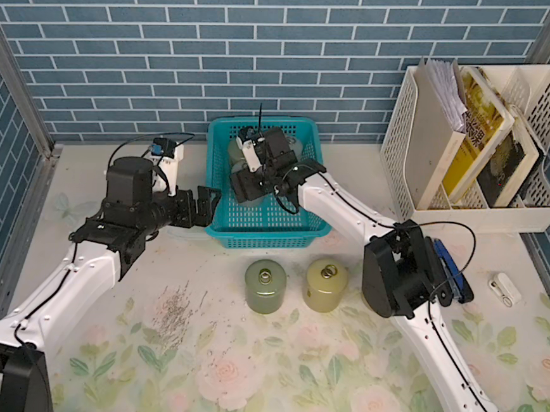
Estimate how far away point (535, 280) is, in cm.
99.3
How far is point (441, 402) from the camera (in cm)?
69.6
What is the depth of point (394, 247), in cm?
71.4
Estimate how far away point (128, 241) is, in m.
0.626
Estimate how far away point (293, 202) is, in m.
0.824
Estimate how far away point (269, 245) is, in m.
1.011
